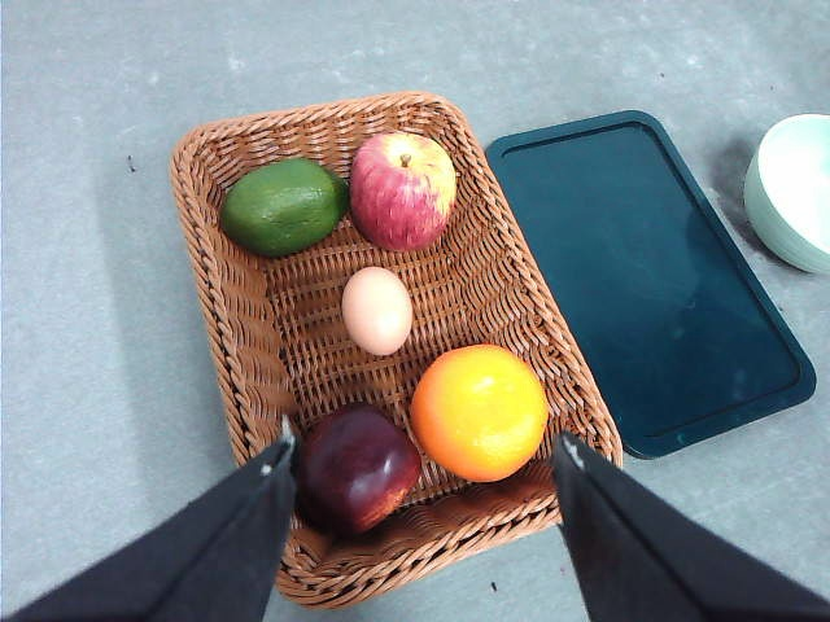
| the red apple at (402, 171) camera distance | 364 mm |
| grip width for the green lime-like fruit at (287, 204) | 57 mm |
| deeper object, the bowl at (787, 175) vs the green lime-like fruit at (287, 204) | The bowl |
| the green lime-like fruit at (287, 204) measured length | 82 mm |
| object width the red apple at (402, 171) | 68 mm |
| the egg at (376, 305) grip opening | 43 mm |
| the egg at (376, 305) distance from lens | 359 mm |
